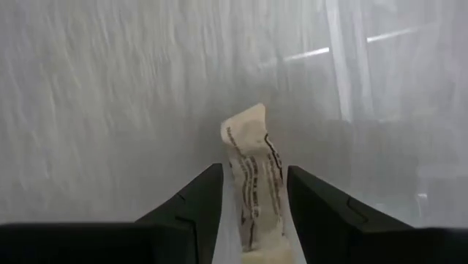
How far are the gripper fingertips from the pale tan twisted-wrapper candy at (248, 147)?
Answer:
About 0.5 inches straight-line.
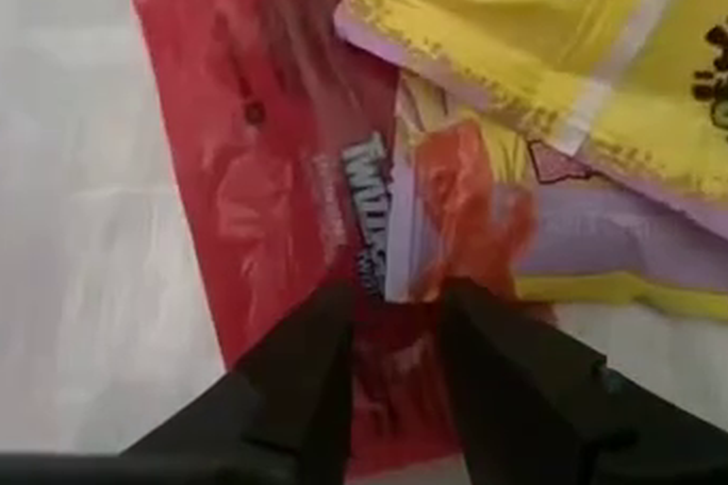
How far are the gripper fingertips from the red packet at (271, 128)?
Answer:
About 1.5 inches straight-line.
